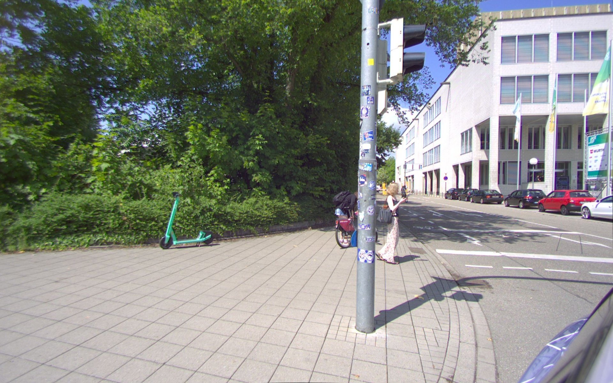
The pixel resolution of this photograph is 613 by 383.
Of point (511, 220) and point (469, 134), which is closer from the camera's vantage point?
point (511, 220)

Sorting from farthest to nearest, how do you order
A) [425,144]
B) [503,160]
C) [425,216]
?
[425,144], [503,160], [425,216]

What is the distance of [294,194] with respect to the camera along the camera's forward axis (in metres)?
10.5

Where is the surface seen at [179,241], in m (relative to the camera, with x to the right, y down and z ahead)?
(-2.65, 1.11, 6.81)

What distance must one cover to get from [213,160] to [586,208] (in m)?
19.9

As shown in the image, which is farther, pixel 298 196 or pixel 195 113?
pixel 298 196

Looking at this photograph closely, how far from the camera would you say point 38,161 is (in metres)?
7.41

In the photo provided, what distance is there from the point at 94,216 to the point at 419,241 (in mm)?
8054

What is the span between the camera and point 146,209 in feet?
23.9

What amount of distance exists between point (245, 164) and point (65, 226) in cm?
456

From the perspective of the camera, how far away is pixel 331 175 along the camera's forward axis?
1265cm

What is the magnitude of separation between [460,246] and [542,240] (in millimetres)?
2673

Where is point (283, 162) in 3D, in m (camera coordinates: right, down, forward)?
(-0.60, -0.74, 9.86)

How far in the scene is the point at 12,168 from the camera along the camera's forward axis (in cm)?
677

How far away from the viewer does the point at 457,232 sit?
10736mm

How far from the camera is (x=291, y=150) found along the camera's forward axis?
10.2 meters

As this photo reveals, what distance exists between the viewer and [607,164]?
69.6 ft

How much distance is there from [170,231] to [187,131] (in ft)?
13.4

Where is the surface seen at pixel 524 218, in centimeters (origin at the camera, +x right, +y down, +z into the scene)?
(1089, 145, 1558)

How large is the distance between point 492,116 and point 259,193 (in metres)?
34.4

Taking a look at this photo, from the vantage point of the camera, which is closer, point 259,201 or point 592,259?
point 592,259

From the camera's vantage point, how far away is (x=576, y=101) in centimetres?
3284

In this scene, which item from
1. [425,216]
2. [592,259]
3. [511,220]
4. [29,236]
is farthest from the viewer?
[425,216]
